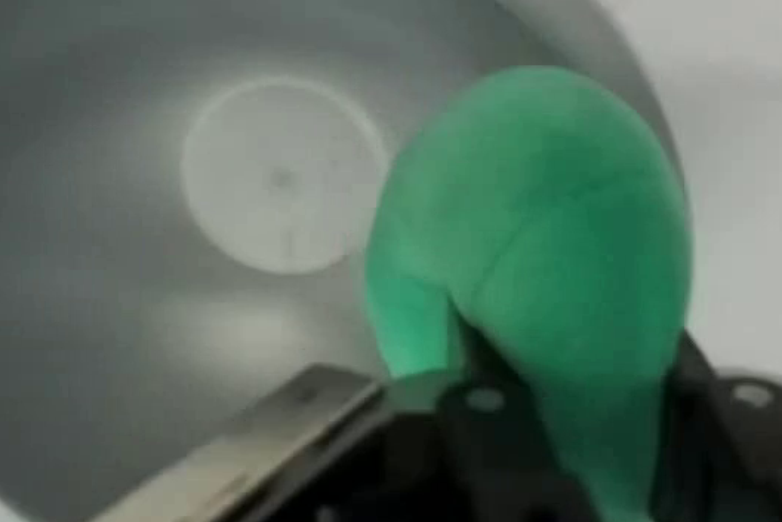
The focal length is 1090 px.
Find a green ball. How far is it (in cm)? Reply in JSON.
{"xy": [530, 233], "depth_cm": 13.7}
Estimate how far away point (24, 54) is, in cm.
19.9
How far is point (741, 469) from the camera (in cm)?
10.9
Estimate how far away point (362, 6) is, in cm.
19.2
